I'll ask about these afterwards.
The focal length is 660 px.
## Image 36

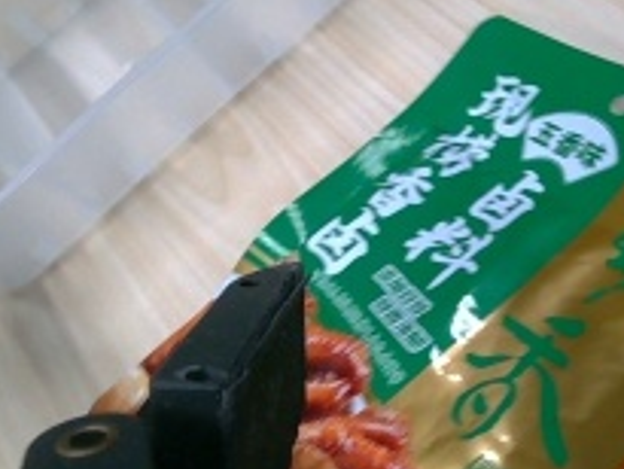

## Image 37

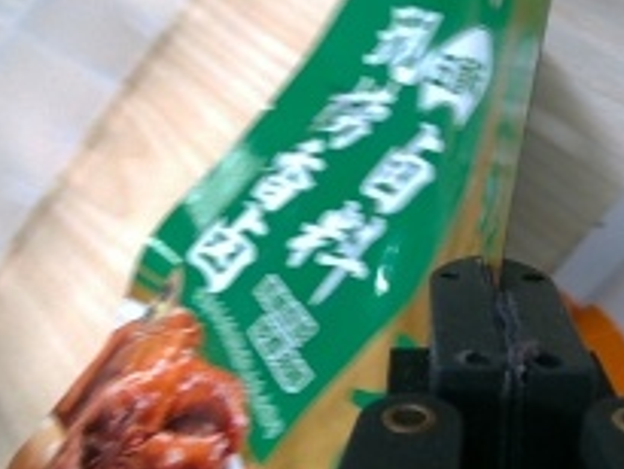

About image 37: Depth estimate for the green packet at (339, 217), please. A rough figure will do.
18 cm
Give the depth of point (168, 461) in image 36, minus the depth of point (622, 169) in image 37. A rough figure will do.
-9 cm
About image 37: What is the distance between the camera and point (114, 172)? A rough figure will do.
26 cm
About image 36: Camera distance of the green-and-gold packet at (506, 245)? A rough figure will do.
19 cm
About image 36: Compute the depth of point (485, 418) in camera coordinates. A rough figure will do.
17 cm
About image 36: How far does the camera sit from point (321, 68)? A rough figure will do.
29 cm
